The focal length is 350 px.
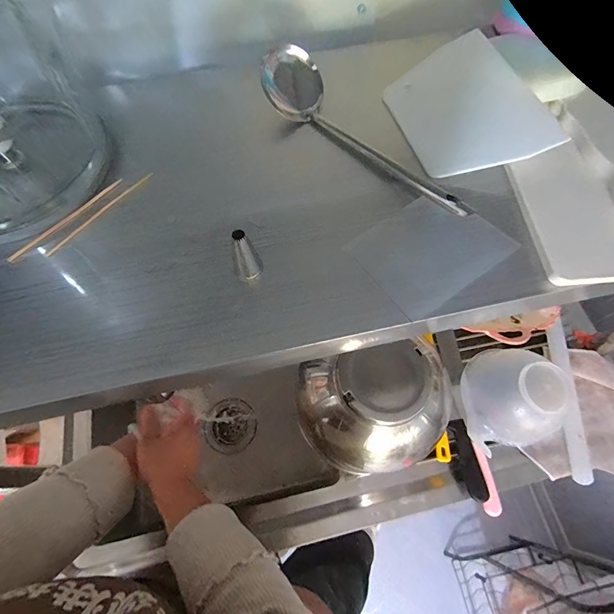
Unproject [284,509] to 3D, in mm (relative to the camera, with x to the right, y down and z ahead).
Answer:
(-35, 317, 555)

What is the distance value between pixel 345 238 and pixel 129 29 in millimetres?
303

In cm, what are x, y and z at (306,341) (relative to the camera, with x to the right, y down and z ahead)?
(-0.1, 2.1, 21.7)

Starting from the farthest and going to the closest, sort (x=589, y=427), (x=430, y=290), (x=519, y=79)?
(x=589, y=427) > (x=519, y=79) > (x=430, y=290)

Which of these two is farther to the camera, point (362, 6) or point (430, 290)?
point (362, 6)

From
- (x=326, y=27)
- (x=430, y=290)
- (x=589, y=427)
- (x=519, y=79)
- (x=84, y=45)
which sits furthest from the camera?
(x=589, y=427)

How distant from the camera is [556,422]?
0.517 m

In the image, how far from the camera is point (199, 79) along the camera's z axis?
1.153 ft

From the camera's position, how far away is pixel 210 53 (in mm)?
347

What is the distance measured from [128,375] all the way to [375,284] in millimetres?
164

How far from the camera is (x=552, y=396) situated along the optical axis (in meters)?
0.510

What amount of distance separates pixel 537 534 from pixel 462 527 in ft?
0.709

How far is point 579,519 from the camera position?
3.408 feet

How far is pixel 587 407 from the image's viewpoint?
59.0cm

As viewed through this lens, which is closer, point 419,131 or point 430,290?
point 430,290

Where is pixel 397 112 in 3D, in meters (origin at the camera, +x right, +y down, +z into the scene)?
(0.075, -0.161, 0.293)

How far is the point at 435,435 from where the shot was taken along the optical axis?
0.460 metres

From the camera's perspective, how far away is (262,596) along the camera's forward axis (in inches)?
13.18

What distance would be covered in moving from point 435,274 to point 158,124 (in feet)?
0.990

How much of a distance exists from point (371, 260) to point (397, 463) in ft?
1.075

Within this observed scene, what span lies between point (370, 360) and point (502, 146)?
257 mm

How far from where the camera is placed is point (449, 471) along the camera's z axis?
22.31 inches

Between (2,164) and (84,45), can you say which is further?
(84,45)
